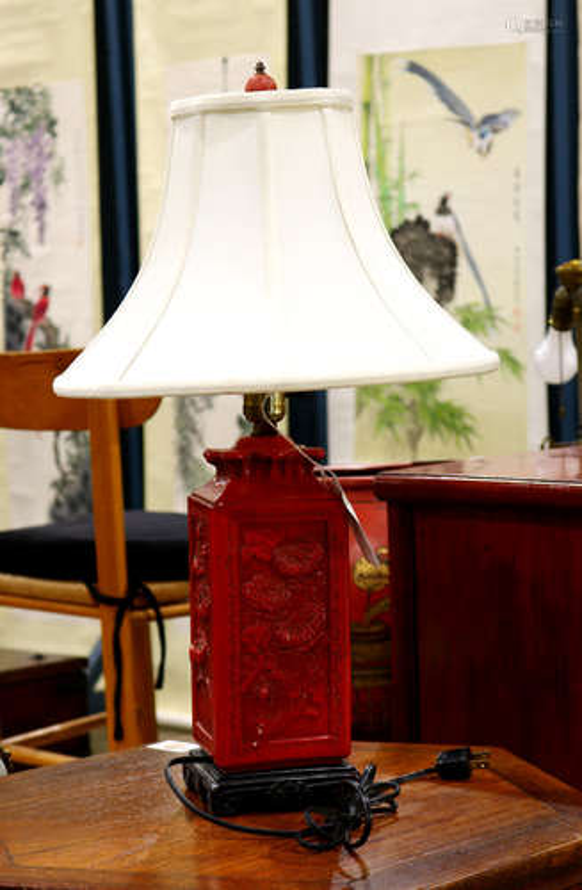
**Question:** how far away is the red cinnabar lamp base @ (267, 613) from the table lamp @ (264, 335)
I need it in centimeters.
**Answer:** 29.3 centimeters

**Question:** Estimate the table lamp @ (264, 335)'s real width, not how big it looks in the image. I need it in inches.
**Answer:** 16.0 inches

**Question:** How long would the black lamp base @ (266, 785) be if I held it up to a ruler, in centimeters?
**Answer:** 16.3 centimeters

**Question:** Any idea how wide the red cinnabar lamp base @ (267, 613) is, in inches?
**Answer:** 5.8 inches

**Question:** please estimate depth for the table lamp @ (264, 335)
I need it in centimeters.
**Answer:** 189.6 centimeters

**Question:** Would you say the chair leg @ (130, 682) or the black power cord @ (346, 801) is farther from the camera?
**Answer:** the chair leg

